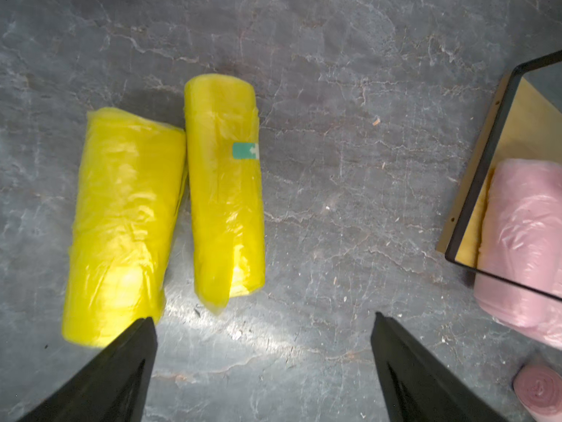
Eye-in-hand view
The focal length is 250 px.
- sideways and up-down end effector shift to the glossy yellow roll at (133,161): Left: 2.9 inches and up: 1.6 inches
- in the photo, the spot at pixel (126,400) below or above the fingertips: Below
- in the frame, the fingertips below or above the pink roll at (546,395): Above
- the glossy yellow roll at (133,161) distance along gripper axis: 2.9 inches
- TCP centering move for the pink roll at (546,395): Right: 13.2 inches and down: 9.3 inches
